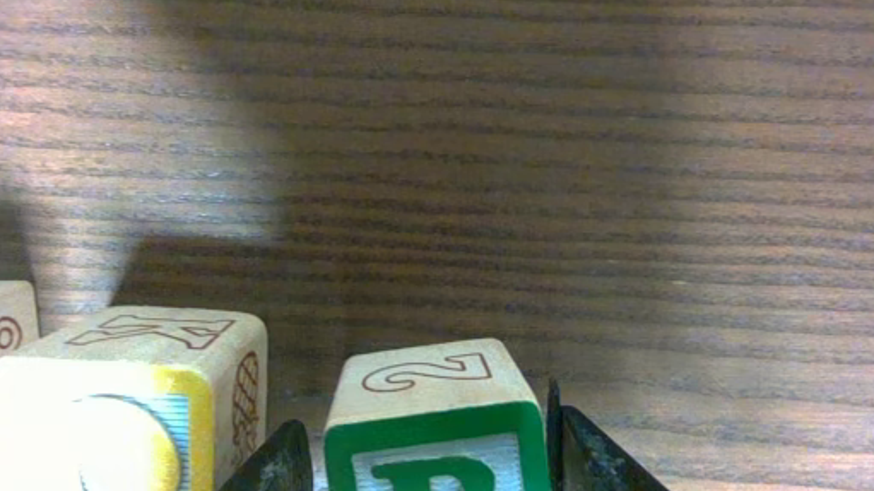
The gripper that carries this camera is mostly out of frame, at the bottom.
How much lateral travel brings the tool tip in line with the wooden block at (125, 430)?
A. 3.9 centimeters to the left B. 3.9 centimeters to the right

A

